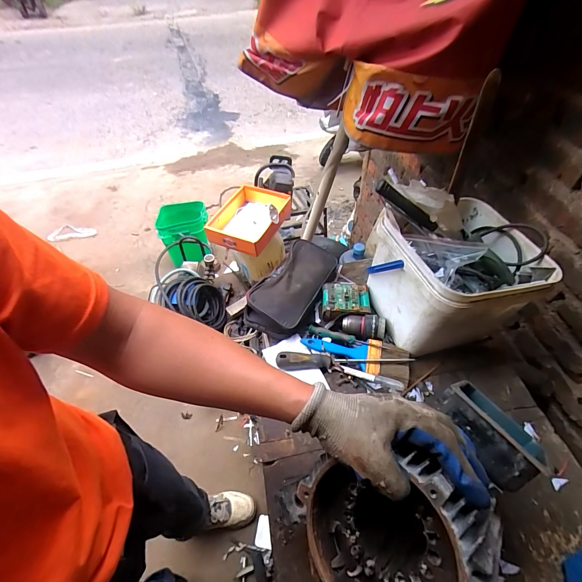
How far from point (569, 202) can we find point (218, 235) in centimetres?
106.4

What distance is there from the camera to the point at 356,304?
59.0 centimetres

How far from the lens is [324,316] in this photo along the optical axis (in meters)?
0.612

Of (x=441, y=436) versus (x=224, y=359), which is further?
(x=224, y=359)

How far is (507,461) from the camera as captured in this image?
28.6 cm

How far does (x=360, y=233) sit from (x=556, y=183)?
1063 millimetres

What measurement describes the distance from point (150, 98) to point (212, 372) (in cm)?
267.8

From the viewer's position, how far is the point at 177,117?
8.092 feet

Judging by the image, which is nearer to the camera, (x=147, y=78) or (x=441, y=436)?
(x=441, y=436)

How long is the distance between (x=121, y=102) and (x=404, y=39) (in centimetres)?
252.0

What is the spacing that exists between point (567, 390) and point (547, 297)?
0.178m

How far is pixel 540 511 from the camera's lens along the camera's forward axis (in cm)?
41.5

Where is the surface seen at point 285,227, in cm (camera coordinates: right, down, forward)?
(-3.8, -45.0, 221.6)

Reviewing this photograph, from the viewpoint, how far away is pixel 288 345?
22.65 inches

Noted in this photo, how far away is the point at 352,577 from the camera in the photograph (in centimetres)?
30.1

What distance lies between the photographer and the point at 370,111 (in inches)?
20.41

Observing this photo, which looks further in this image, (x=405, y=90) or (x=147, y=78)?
(x=147, y=78)

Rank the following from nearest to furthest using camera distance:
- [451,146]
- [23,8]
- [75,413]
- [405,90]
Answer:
[75,413], [405,90], [451,146], [23,8]

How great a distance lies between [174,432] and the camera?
1186mm

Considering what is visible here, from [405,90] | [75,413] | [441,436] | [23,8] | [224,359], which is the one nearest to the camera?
[441,436]

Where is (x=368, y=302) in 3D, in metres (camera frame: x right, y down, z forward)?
(0.151, 0.023, 0.608)

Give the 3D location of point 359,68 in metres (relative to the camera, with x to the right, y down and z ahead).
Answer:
(0.098, -0.317, 0.447)

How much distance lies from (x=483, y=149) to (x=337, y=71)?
1.193 ft
